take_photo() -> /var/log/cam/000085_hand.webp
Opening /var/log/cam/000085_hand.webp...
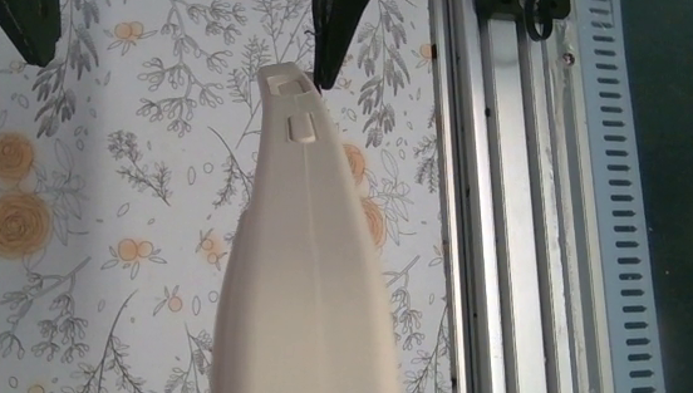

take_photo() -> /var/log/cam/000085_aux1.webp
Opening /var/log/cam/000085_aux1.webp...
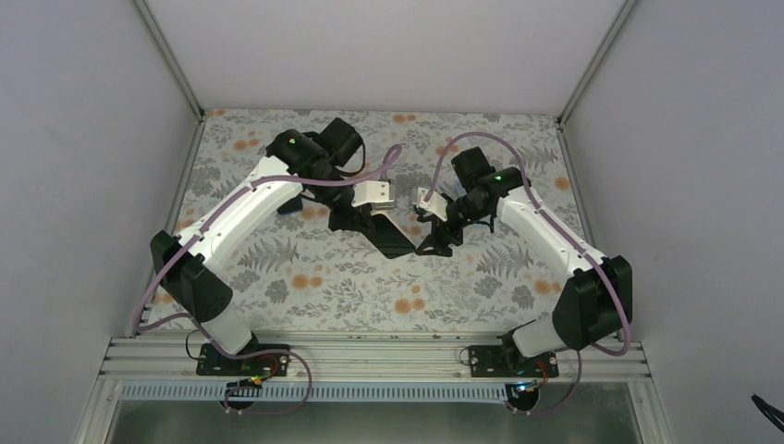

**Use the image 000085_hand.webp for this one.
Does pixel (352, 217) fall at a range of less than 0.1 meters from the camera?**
Yep.

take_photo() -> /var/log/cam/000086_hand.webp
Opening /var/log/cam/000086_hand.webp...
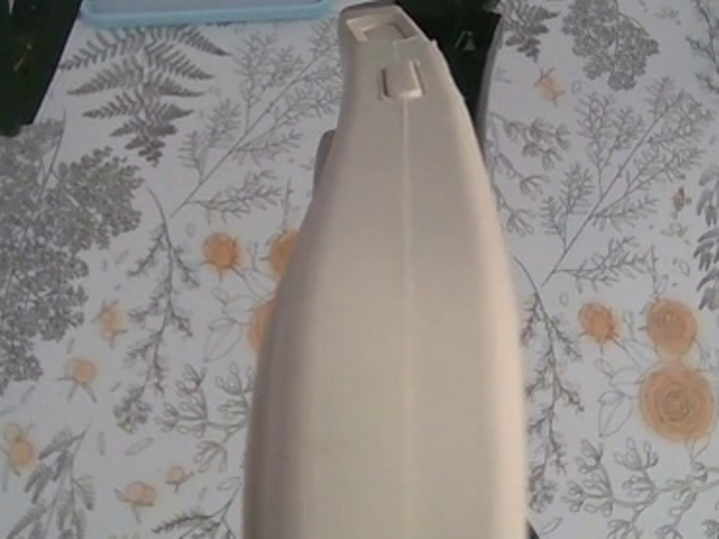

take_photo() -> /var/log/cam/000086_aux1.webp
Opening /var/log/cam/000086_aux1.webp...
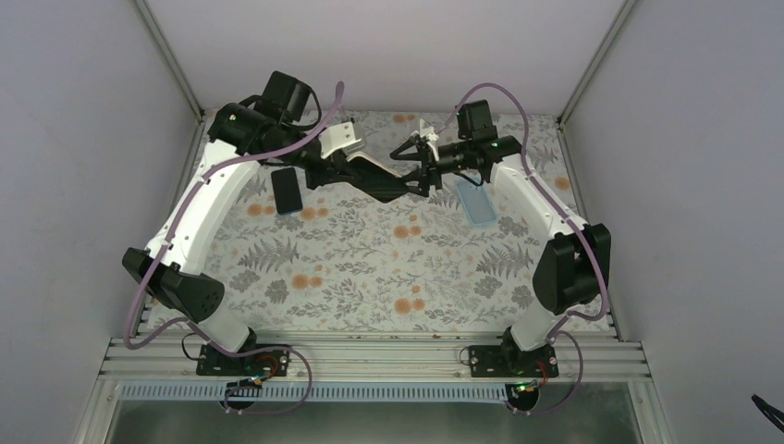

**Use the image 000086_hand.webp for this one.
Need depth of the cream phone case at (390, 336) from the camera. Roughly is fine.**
Approximately 0.07 meters.

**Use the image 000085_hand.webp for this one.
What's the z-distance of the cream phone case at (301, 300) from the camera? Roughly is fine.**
0.06 meters, roughly.

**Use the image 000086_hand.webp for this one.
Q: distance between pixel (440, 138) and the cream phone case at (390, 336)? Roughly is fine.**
Best guess: 0.02 meters.

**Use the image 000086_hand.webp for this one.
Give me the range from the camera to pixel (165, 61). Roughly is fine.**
About 0.49 meters from the camera.

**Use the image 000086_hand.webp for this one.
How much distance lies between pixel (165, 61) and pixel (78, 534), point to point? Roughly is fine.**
I get 0.26 meters.

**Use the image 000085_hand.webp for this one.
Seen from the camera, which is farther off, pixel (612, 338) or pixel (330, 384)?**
My answer is pixel (612, 338).

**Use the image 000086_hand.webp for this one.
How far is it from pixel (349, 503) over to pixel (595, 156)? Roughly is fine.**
About 0.44 meters apart.

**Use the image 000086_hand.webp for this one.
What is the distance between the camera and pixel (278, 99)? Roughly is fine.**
That's 0.48 meters.

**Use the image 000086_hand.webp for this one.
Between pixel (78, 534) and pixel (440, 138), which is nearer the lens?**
Should be pixel (440, 138).

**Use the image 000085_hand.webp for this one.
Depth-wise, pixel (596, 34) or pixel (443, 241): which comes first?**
Looks like pixel (443, 241).

